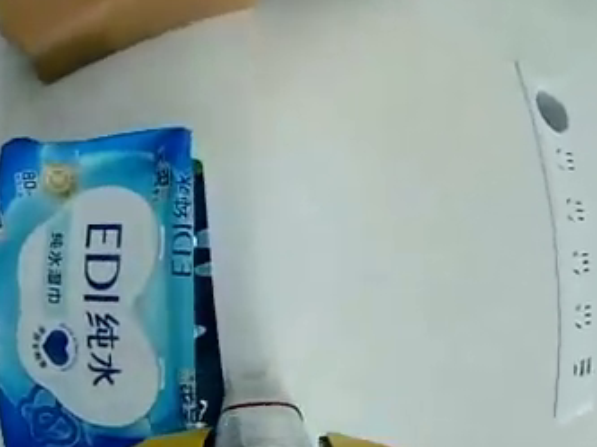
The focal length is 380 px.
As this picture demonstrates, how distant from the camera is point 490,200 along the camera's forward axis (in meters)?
0.236

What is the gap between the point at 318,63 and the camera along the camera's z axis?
233 mm

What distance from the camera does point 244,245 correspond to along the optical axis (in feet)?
0.665

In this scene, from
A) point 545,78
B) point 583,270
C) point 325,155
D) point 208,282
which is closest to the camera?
point 208,282

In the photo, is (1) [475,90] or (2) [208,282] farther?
(1) [475,90]

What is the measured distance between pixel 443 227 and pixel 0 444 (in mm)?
314

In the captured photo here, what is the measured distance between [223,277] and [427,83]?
190 mm

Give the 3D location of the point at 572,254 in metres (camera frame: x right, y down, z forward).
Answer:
(0.219, 0.019, 0.244)

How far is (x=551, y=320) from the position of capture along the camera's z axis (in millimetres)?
230

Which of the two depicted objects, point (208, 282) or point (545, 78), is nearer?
point (208, 282)

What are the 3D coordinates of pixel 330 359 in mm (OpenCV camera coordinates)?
(19, 74, 198)

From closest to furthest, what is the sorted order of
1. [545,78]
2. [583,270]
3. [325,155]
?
[325,155], [583,270], [545,78]

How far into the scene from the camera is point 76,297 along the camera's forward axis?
0.478 feet

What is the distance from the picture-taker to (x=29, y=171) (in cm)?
14.7

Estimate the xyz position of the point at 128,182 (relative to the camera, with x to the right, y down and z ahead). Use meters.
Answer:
(-0.078, -0.020, 0.162)

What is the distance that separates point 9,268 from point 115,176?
0.071m

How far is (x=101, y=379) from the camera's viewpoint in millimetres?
141

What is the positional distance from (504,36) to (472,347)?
26.4 centimetres

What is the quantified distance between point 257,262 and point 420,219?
102 millimetres

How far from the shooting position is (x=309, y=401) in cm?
19.2

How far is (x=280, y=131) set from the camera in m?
0.219

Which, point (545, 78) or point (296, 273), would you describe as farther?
point (545, 78)
